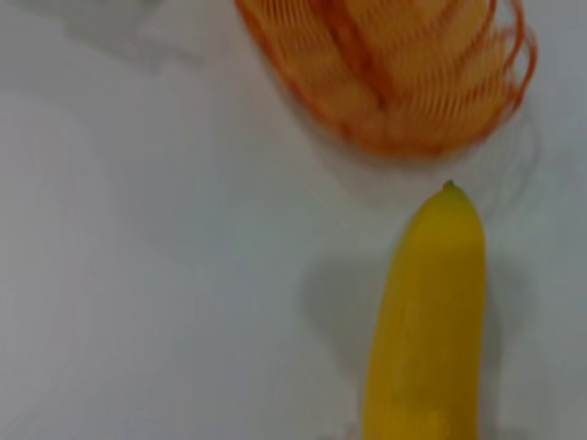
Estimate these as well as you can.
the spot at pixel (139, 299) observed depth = 240 millimeters
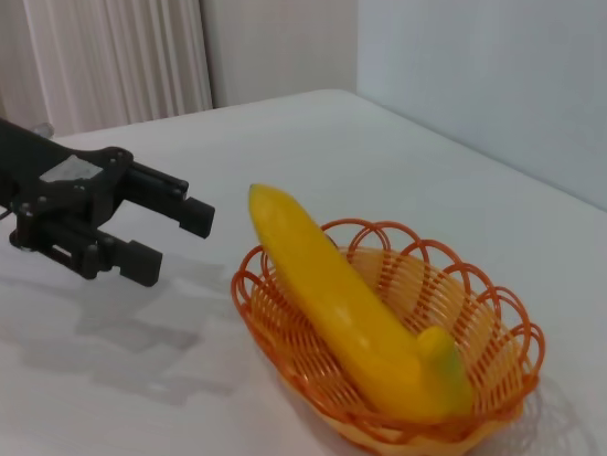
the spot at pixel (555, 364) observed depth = 351 millimeters
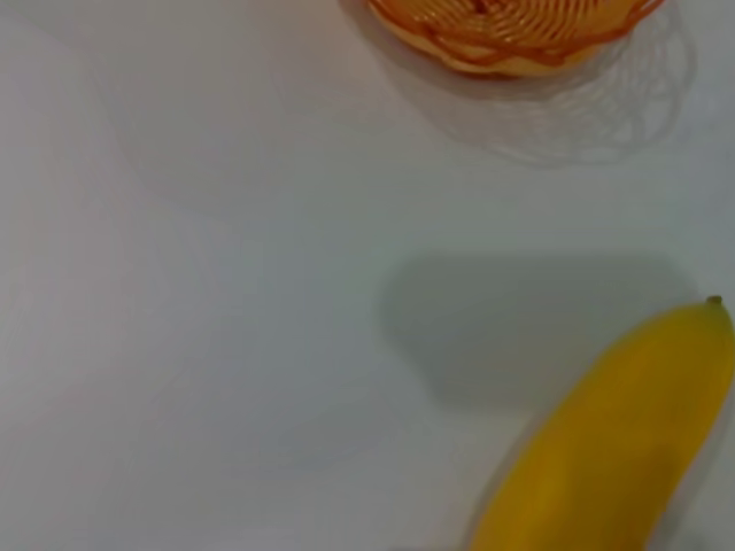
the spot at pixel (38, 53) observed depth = 248 millimeters
